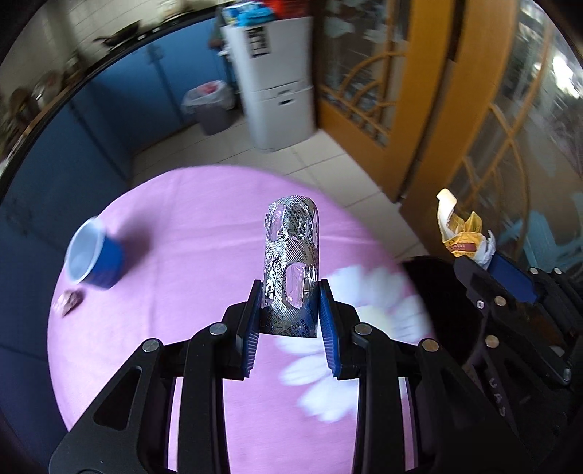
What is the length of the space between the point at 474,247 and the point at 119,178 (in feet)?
4.91

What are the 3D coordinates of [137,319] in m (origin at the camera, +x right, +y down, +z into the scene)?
(-0.162, 0.089, 0.184)

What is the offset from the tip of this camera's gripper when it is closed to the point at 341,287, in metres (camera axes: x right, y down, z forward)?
(0.044, 0.009, 0.055)

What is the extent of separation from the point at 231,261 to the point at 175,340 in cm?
9.6

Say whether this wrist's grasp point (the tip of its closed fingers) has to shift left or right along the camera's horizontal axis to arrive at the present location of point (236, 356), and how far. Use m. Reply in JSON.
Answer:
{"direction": "left", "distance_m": 0.018}

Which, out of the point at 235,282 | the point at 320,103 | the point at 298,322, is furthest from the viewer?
the point at 320,103

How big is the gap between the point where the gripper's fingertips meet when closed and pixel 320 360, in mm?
74

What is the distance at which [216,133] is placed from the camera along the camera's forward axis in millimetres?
1275

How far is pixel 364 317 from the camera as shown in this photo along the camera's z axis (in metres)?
0.17

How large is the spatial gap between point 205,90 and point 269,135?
60.0 cm

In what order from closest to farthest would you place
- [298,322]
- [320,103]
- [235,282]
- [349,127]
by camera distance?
[298,322] < [235,282] < [349,127] < [320,103]

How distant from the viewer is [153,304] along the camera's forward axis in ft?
0.63

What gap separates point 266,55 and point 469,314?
40.65 inches

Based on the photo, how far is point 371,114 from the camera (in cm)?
75.0

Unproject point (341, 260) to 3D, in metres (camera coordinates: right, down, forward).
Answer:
(0.045, 0.021, 0.197)

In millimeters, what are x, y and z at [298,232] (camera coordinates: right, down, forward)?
(4, -2, 109)

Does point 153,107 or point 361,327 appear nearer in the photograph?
point 361,327

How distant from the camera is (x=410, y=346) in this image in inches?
2.69

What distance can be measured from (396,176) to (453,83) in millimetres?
471

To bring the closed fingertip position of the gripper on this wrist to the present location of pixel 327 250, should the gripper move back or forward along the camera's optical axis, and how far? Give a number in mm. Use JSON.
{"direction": "forward", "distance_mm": 73}

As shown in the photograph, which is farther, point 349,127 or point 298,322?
point 349,127

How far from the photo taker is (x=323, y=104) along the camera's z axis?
101.1 centimetres

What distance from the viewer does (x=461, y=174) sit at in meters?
0.50

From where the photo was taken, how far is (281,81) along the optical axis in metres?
0.82

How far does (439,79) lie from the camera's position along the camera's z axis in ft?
1.28

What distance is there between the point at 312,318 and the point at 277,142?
1.13 meters

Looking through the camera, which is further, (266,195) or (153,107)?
(153,107)
